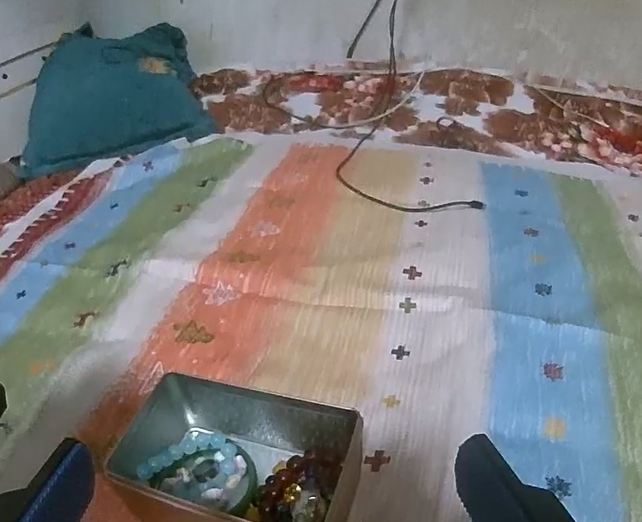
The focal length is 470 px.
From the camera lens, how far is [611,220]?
583 millimetres

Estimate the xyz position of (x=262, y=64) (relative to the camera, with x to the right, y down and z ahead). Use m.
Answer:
(-0.140, -0.510, 1.133)

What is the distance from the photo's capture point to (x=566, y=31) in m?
0.864

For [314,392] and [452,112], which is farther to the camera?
[452,112]

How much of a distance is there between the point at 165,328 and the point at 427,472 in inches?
10.80

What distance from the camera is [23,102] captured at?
975mm

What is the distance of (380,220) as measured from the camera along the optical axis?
0.585m

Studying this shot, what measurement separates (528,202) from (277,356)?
427mm

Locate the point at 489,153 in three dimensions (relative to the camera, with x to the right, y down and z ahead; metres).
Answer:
(0.296, -0.194, 0.774)

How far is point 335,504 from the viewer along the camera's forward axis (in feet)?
0.742

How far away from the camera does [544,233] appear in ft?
1.799

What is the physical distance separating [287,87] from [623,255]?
79.4 cm

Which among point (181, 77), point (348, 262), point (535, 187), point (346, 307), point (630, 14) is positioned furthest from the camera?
point (181, 77)

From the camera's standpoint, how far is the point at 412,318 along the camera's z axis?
1.418ft

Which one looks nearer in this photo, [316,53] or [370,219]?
[370,219]

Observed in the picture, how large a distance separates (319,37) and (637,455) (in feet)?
3.509

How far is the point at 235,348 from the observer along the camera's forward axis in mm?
414

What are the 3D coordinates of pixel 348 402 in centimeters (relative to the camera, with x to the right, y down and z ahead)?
(2.2, 11.1, 36.0)

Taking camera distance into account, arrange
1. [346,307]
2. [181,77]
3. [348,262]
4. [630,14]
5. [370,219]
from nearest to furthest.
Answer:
[346,307], [348,262], [370,219], [630,14], [181,77]

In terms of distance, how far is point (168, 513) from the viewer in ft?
0.770

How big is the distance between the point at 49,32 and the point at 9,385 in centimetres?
110.3

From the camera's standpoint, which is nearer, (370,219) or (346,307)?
(346,307)

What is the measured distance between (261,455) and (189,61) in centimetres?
116.0
